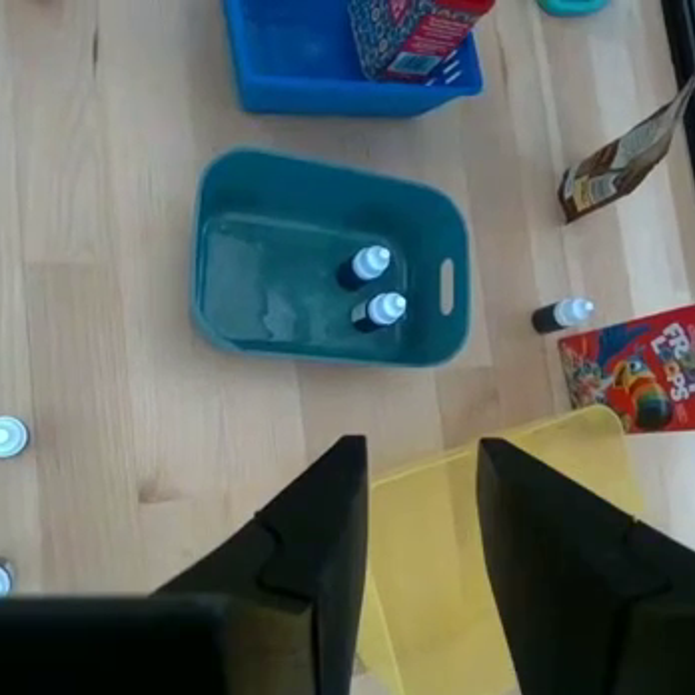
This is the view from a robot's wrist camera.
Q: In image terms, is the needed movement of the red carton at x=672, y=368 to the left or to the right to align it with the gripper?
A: Left.
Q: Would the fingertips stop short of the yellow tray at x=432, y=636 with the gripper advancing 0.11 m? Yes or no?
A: Yes.
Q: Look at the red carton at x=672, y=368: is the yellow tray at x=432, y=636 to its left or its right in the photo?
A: Left.
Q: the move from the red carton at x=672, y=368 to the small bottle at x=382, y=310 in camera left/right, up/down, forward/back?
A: 0.173 m left, 0.033 m up and 0.015 m back.
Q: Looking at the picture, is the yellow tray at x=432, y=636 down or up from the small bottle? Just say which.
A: Down.
